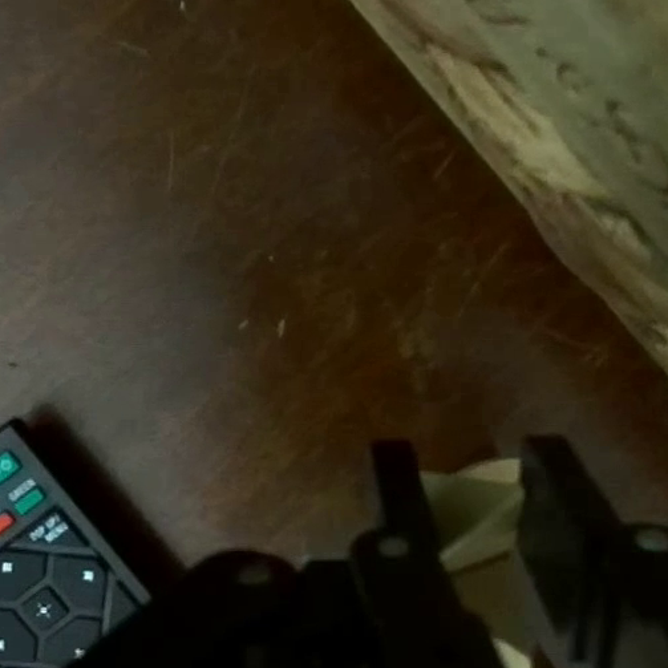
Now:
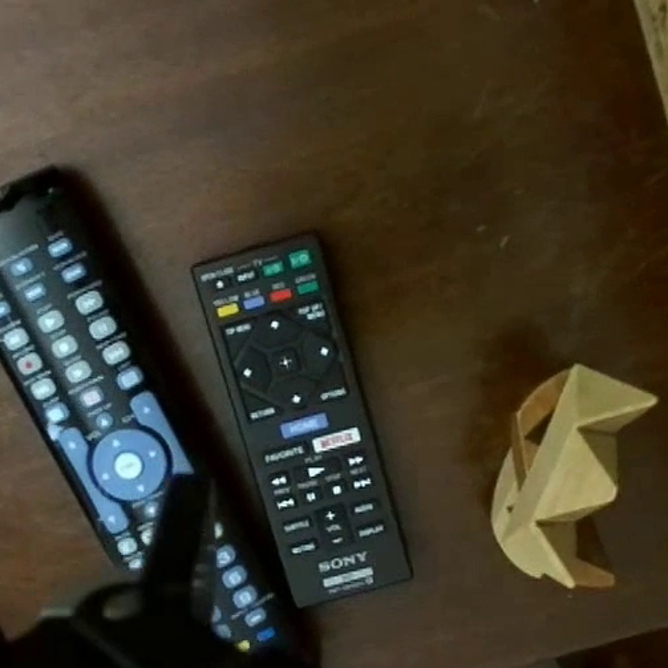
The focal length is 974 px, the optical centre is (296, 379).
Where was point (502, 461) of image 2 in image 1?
hidden
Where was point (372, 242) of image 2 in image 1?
[110, 398]
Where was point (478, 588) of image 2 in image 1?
out of view
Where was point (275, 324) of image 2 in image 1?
[8, 566]
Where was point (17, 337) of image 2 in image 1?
out of view
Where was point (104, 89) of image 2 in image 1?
out of view
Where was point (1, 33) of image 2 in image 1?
out of view
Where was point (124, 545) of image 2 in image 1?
out of view
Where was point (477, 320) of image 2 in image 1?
[292, 443]
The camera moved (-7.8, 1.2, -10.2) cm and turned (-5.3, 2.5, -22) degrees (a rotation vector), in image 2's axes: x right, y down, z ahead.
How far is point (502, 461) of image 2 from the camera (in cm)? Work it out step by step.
In image 1: hidden, so can't triangulate
Estimated depth ≈ 35.9 cm
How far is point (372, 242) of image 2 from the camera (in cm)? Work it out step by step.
In image 1: (110, 398)
Lens distortion: small
Without the rotation = (110, 398) rotated by (5.3, -2.5, 22) degrees = (89, 229)
Disparity in x = 89 - 372 = -283 px
Pixels from centre = 89 - 296 = -207 px
Depth = (focal length × move right - pixels from centre × move ahead) / disparity = (974 × (-7.8) - (-207) × (-10.2)) / (-283) = (-7597.2 - 2111.4) / (-283) = -9708.6 / (-283) = 34.3 cm
